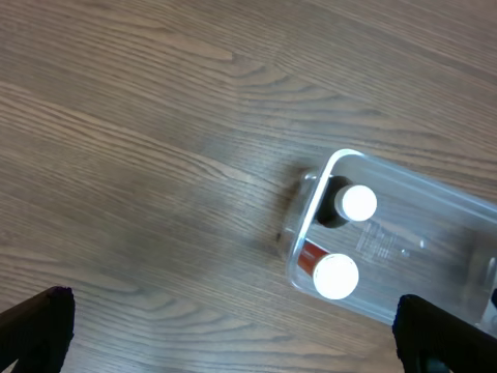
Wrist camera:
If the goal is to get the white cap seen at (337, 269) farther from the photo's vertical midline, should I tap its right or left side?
left
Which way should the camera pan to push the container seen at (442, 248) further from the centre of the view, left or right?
left
